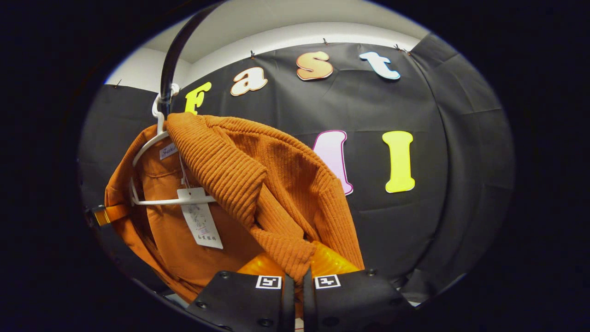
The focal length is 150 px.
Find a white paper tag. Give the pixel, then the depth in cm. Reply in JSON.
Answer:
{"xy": [201, 223], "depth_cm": 14.8}

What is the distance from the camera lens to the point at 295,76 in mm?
592

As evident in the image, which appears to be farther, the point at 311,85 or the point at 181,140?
the point at 311,85

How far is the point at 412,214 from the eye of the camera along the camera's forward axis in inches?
18.97

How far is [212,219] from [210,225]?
1.2 centimetres

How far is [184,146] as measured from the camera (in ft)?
0.312

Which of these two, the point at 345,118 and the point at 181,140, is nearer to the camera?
the point at 181,140

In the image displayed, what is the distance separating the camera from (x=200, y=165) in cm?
9.4

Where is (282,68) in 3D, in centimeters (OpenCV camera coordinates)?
(-7.2, -61.9, 60.6)

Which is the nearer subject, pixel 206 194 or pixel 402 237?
pixel 206 194

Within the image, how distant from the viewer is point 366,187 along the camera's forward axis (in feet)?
1.754

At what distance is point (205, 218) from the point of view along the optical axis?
148 mm

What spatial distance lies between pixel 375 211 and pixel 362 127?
401 mm

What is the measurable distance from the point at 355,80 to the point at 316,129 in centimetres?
35.5

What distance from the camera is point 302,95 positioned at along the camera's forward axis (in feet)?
1.934

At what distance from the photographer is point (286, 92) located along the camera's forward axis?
0.604m

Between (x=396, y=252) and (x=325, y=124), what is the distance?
78.7 cm

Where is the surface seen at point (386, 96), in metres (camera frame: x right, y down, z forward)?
(0.419, -0.386, 0.502)
